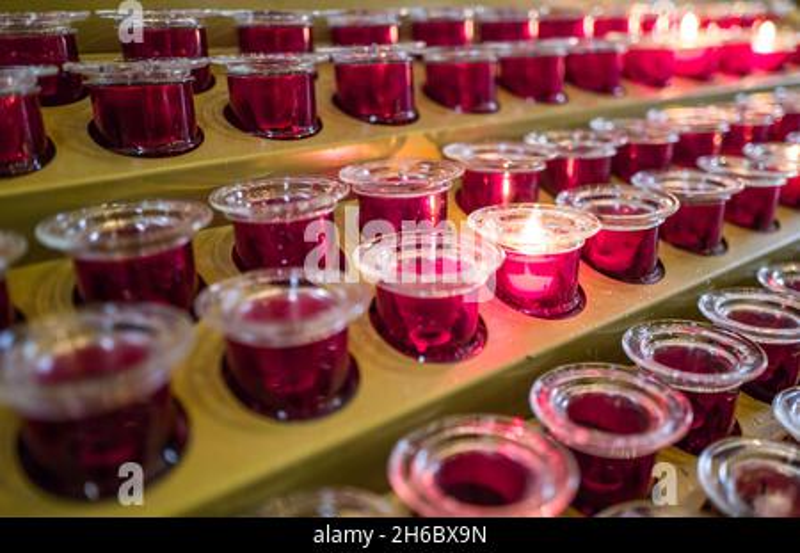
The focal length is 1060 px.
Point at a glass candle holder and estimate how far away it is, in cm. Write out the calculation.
Position in the image: (482, 470)
Edge pixels: (390, 464), (576, 475)
Size in pixels = sqrt((576 - 390)^2 + (475 - 464)^2) = 186 px
True size ≈ 7.4 cm
Depth = focal length * true size / size in pixels = 1060 * 7.4 / 186 = 42.2 cm
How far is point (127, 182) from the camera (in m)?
0.490
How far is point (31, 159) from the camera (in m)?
0.480
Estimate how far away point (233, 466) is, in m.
0.406
